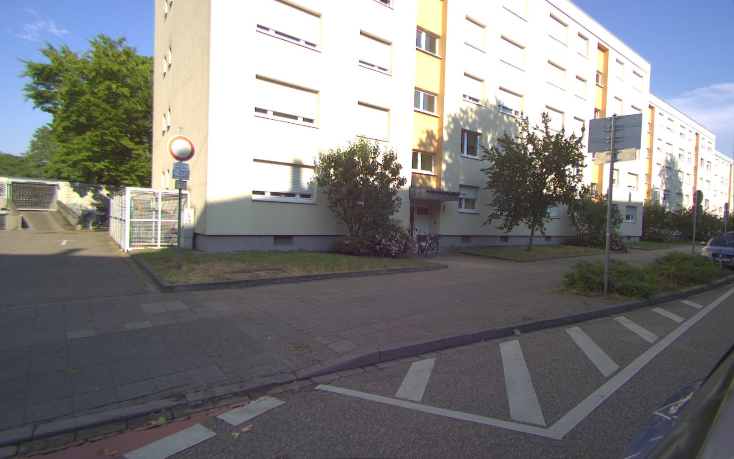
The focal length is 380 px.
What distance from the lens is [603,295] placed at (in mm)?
8194

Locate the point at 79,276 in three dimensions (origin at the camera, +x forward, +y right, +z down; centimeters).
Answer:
(810, -604, 105)

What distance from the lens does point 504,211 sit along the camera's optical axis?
19220 mm

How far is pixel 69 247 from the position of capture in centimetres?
1512

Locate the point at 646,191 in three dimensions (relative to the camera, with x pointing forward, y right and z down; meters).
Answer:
(34.09, 25.57, -2.88)

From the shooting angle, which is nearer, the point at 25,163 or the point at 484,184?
the point at 484,184

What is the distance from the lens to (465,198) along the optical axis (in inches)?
776

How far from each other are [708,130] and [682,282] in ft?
202

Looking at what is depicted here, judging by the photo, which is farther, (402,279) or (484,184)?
(484,184)

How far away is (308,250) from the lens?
13.8 m

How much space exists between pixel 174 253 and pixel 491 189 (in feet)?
51.9

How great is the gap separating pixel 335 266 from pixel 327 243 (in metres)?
4.91

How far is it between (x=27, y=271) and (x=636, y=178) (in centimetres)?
4033

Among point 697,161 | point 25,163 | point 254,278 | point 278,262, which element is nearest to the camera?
point 254,278

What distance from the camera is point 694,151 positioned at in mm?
51170

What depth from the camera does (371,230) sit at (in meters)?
12.9

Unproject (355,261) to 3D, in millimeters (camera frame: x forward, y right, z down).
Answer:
(11019, -185, 1014)

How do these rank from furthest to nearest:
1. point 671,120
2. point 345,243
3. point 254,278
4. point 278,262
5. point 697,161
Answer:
point 697,161 > point 671,120 > point 345,243 > point 278,262 > point 254,278

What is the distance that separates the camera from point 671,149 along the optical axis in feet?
150

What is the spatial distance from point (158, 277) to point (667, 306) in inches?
403

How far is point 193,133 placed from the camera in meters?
13.6

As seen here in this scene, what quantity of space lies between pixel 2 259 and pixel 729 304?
1833cm

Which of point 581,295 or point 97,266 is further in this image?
point 97,266
